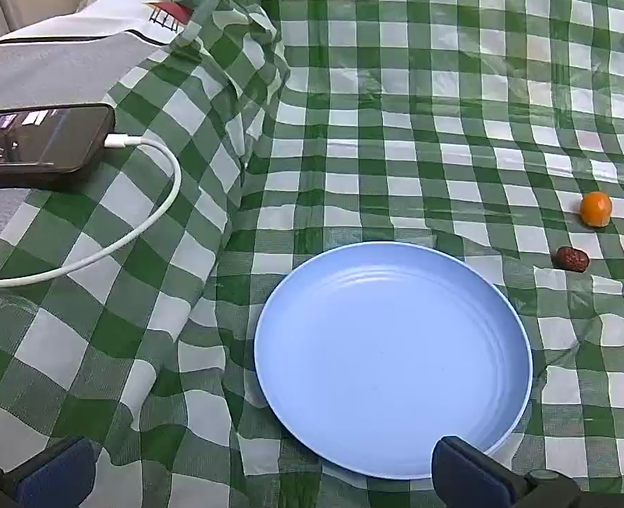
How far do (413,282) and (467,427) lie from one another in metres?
0.13

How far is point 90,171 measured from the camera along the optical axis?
0.29 meters

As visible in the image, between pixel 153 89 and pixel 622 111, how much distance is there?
1.855 ft

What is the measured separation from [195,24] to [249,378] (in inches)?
11.26

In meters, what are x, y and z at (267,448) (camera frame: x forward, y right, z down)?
(0.311, -0.027, 0.122)

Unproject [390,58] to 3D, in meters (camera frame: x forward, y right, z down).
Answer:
(0.590, 0.097, -0.235)

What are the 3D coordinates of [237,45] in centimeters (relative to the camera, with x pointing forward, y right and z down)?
(46.5, -6.7, -20.0)

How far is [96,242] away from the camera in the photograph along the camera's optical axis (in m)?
0.28

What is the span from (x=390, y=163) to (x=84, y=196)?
332 millimetres

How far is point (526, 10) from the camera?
554 mm

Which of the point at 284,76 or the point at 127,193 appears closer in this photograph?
the point at 127,193

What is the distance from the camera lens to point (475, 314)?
38.9 cm

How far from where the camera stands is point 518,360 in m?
0.35

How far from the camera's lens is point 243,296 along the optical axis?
40.6 centimetres

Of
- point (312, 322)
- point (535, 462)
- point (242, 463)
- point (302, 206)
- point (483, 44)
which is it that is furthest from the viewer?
point (483, 44)

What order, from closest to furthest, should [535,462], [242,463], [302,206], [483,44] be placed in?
[242,463] → [535,462] → [302,206] → [483,44]

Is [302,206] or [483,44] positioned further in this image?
[483,44]

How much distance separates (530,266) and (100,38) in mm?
426

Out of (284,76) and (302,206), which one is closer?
(302,206)

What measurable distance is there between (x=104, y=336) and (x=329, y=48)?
458 mm

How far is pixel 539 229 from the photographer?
47.3cm

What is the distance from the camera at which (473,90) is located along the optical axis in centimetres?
59.0

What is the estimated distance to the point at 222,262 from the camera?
0.43 metres
